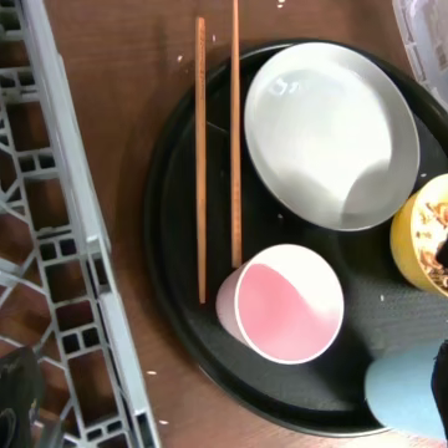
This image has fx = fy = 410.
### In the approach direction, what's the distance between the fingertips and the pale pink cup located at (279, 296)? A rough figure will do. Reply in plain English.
189 millimeters more.

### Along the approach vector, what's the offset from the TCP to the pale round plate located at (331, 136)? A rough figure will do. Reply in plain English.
About 326 millimeters, forward only.

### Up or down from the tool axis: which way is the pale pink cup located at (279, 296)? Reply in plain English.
You'd move down.

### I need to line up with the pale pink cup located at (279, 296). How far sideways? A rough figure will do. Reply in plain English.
29 millimeters right, roughly.

